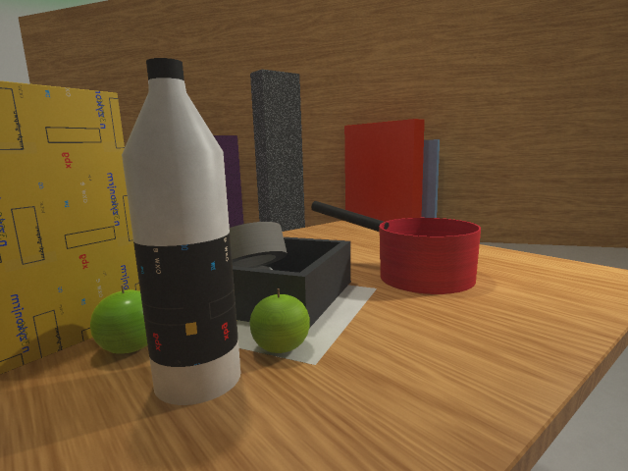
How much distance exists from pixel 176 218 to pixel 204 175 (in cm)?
4.4

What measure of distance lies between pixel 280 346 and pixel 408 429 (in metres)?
0.161

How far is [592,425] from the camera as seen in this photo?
119.9cm

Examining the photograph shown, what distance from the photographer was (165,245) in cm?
32.8

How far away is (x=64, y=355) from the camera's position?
18.09 inches

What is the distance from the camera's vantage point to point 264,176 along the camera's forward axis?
6.999 feet

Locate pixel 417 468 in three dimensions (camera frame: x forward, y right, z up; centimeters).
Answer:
(28.3, 7.6, -17.2)

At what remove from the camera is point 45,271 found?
449 mm

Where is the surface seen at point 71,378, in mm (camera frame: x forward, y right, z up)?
(412, -261, -153)

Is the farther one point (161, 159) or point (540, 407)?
point (540, 407)

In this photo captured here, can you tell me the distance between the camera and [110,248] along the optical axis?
1.670 ft

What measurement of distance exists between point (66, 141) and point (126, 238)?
141mm

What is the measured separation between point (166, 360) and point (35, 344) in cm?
21.1

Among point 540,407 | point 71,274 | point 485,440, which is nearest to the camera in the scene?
point 485,440

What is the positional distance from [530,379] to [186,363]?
1.106ft

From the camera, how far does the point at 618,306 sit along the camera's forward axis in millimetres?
547

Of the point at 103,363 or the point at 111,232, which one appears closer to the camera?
the point at 103,363

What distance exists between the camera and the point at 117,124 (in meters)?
0.500

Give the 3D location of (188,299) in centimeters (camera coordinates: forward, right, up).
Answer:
(34.1, -11.1, -5.7)

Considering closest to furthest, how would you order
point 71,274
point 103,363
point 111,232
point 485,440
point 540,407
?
point 485,440 < point 540,407 < point 103,363 < point 71,274 < point 111,232

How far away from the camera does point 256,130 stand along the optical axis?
2120mm

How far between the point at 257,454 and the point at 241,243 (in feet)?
1.049
